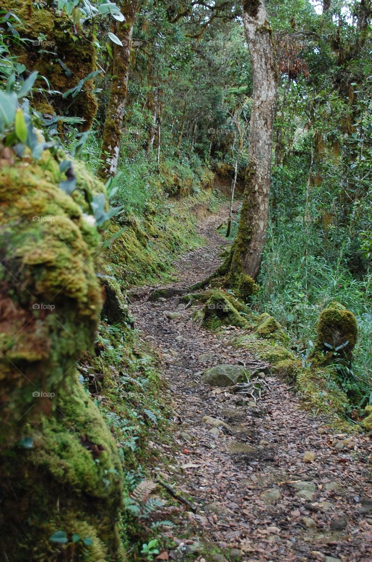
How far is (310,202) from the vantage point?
869 centimetres

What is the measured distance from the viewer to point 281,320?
6.90m

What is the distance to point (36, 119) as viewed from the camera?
6.44ft

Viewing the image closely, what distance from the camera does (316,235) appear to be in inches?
332

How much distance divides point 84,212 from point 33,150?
0.24m

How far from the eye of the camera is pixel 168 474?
3.13 metres

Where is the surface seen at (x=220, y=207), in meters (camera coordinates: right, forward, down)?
(1.85, 21.36, -3.92)

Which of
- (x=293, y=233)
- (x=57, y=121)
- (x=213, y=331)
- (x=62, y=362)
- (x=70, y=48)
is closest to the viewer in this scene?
(x=62, y=362)

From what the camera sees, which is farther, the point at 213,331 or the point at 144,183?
the point at 144,183

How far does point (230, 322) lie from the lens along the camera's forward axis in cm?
696

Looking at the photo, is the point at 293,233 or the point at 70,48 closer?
the point at 70,48

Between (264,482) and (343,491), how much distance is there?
640 millimetres

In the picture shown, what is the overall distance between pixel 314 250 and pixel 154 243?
4789 mm

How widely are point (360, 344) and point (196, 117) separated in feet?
55.7

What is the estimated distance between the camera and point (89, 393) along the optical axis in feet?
9.12

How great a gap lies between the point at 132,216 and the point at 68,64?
6.19 meters

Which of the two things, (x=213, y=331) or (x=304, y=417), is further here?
(x=213, y=331)

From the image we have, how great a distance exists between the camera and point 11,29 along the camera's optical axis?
299 centimetres

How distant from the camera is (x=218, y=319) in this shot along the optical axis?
23.1 feet

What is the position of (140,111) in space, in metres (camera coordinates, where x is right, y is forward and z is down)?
(-1.51, 13.36, -5.62)

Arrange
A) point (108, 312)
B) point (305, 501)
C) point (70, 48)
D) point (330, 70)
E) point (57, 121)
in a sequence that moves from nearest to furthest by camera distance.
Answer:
point (57, 121), point (305, 501), point (70, 48), point (108, 312), point (330, 70)

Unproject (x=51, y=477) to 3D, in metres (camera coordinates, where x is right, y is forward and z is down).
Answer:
(-0.60, 1.80, 0.88)

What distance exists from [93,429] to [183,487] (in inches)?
52.7
